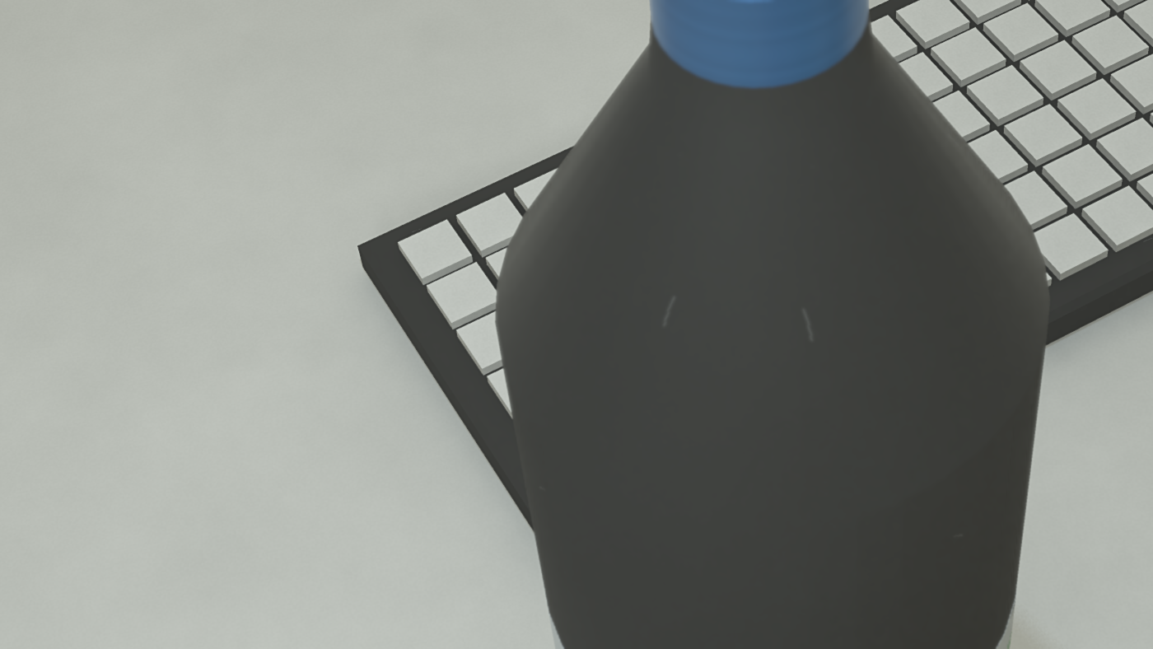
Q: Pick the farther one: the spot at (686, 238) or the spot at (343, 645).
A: The spot at (343, 645)
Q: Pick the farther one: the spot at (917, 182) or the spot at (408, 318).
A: The spot at (408, 318)
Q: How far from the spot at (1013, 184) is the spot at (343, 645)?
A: 23.1 cm
